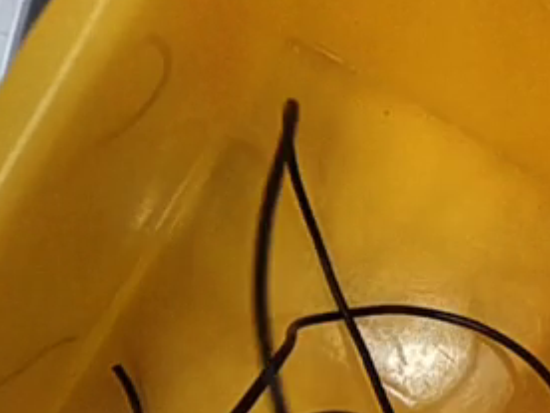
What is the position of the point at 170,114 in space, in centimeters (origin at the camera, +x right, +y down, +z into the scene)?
(-1.5, -1.4, 9.9)

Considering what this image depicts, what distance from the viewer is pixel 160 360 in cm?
13.8

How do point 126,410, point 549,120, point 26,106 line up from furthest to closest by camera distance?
point 126,410, point 549,120, point 26,106

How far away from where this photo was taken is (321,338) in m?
0.139

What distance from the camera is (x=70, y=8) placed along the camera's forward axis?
6.9 centimetres

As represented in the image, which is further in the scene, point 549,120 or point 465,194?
point 465,194

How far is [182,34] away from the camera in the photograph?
86 millimetres

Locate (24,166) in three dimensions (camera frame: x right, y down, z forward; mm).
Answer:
(-26, -4, 67)

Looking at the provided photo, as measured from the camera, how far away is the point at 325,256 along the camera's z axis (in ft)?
0.465

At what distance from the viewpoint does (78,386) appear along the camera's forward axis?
0.448 ft

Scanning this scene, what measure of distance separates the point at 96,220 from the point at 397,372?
7.4 centimetres

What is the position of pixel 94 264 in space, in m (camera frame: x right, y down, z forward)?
(-0.029, 0.009, 0.106)

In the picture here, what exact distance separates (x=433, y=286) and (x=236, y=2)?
0.074 metres

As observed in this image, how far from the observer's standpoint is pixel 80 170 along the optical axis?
0.079m

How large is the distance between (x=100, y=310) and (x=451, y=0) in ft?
0.271

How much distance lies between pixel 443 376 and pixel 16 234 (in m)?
0.098

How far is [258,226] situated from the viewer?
0.467 ft

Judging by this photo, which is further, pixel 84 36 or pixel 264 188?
pixel 264 188

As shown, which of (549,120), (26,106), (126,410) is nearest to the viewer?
(26,106)

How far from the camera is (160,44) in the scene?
8.1 centimetres

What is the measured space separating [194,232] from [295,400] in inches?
1.61

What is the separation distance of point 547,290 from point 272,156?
0.067 m

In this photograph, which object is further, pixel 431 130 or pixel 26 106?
pixel 431 130
